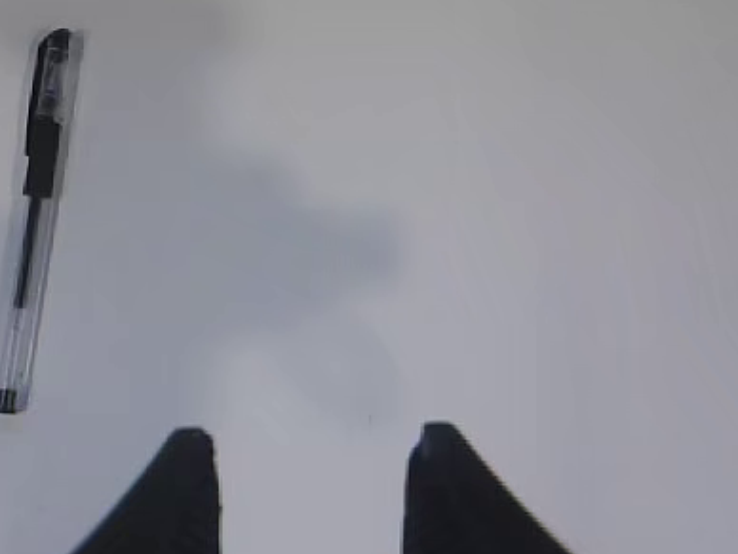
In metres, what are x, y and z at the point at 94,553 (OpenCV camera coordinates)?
(-0.025, 0.025, 0.085)

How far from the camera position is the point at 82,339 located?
1.144 feet

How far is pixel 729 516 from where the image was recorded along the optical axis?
0.360 m

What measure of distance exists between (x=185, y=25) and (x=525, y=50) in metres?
0.139

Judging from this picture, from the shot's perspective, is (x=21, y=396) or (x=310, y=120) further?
(x=310, y=120)

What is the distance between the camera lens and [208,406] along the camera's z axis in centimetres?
34.9

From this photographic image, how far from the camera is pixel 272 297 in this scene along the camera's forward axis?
0.358 m

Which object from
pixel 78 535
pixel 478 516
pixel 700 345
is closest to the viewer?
pixel 478 516

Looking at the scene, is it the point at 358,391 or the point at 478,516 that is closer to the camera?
the point at 478,516

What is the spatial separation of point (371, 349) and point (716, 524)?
0.468ft

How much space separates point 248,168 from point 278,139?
0.055ft

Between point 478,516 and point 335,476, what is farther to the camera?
point 335,476

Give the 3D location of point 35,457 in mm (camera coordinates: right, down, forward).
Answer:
(-123, 66, 340)

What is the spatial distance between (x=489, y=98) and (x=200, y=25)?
12.1 cm

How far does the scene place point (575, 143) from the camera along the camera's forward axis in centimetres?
38.0

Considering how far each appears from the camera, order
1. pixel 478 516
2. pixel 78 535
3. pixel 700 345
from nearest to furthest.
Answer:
pixel 478 516, pixel 78 535, pixel 700 345

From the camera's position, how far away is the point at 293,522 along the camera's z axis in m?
0.345

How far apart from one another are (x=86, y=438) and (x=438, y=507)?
271 mm

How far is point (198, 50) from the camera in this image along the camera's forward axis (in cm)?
37.3

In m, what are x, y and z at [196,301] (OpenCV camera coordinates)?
(-0.066, 0.009, 0.355)

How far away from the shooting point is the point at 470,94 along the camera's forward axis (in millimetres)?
380

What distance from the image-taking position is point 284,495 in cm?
34.6

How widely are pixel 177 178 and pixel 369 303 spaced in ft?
0.295
